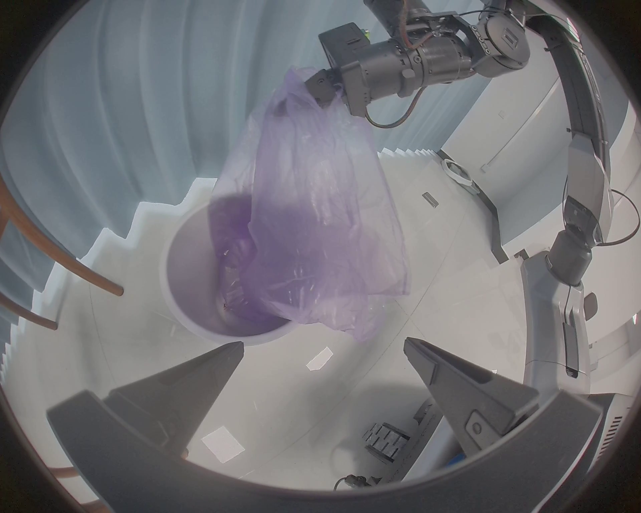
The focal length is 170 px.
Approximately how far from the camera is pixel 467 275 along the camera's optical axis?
2.353 ft

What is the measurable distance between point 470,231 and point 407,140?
792 mm

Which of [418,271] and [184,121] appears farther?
[418,271]

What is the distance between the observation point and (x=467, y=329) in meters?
0.561

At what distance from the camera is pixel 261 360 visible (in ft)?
1.139

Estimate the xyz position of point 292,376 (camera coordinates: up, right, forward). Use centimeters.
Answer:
(-27.4, -6.4, 34.8)

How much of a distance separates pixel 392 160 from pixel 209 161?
1086mm

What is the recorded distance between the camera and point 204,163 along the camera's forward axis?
43.0 centimetres

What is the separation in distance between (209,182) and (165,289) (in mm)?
513

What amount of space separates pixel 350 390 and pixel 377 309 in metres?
0.236

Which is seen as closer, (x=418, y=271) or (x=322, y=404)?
(x=322, y=404)

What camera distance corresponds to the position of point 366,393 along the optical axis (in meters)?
0.366

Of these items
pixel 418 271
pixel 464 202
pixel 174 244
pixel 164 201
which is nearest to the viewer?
pixel 174 244

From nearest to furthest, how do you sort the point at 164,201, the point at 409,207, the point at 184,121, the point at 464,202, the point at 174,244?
the point at 174,244
the point at 184,121
the point at 164,201
the point at 409,207
the point at 464,202

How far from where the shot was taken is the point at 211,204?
0.234m

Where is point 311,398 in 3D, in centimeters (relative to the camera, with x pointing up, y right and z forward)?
(-32.7, -2.0, 33.2)

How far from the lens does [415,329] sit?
0.494 m

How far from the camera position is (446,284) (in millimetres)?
634

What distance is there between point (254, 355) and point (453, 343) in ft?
2.225

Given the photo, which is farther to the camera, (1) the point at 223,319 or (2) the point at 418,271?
(2) the point at 418,271

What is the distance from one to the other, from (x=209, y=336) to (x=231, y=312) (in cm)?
23.6

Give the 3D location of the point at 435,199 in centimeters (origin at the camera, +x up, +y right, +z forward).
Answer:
(37.4, 74.1, 96.2)

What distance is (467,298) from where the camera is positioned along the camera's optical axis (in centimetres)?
64.1
